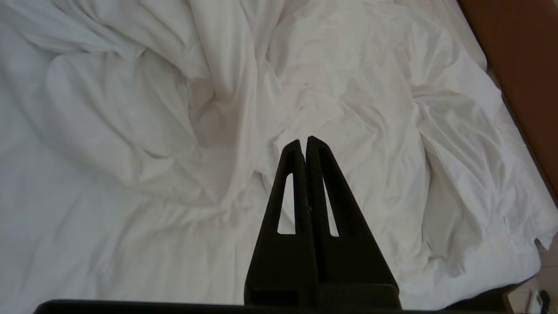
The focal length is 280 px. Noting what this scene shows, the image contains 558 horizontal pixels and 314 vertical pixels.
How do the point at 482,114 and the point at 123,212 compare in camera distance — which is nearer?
the point at 123,212

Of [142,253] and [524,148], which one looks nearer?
[142,253]

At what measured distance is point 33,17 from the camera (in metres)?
0.235

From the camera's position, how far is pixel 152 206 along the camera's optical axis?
271 millimetres

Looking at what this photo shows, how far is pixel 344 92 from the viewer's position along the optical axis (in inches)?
17.06

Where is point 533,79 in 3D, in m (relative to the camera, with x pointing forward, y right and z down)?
(1.284, 1.163, -0.372)

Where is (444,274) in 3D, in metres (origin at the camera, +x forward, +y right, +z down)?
(0.530, 0.312, 0.215)

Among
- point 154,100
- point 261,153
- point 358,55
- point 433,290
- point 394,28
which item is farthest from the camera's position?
point 394,28

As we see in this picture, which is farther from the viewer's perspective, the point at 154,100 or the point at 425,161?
the point at 425,161

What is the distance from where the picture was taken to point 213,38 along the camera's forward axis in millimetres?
257

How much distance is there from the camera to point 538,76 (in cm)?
126.8

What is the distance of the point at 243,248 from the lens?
316mm

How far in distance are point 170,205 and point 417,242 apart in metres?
0.419

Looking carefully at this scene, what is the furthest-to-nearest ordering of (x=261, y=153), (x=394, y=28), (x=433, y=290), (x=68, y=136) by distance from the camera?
(x=394, y=28) → (x=433, y=290) → (x=261, y=153) → (x=68, y=136)

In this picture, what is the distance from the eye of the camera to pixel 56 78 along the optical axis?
0.231 m

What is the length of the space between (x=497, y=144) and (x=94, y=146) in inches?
23.17

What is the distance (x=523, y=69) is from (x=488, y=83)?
2.279ft

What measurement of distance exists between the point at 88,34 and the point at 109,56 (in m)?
0.022

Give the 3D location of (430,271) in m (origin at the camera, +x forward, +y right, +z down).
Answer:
(0.497, 0.267, 0.197)

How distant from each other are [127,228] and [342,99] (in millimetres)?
331

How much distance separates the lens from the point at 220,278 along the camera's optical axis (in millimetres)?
289

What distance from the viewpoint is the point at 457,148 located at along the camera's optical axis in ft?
1.629
